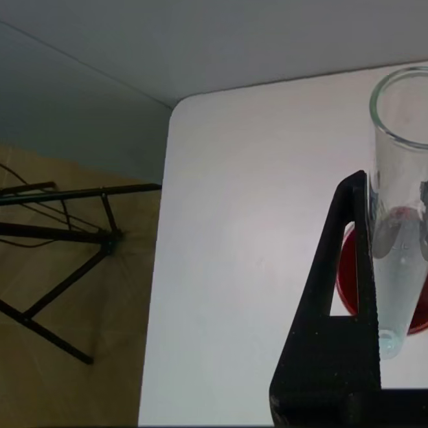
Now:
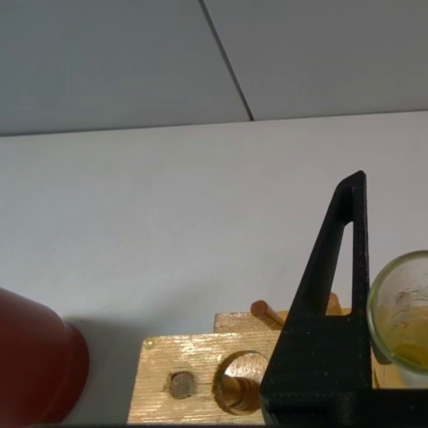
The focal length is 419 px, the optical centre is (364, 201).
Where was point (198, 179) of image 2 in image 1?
out of view
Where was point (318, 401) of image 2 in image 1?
on the gripper
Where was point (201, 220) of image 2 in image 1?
out of view
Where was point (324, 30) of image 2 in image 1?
out of view
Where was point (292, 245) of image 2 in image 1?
out of view
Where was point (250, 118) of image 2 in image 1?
out of view
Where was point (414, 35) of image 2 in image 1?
out of view
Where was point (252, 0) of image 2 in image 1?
out of view
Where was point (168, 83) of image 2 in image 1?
out of view
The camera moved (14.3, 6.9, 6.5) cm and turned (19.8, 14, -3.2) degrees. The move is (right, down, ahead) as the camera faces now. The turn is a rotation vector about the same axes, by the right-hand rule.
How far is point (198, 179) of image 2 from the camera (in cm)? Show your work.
Match in image 1: out of view, so can't triangulate
Depth ~ 31.7 cm
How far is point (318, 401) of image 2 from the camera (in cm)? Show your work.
Match in image 1: it moves with the camera, so can't triangulate
Depth ~ 6.7 cm
